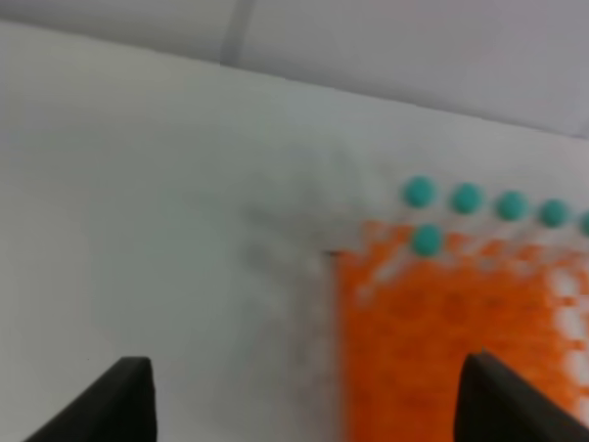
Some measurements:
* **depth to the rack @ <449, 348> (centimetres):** 46.9
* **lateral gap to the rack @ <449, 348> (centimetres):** right 11.7
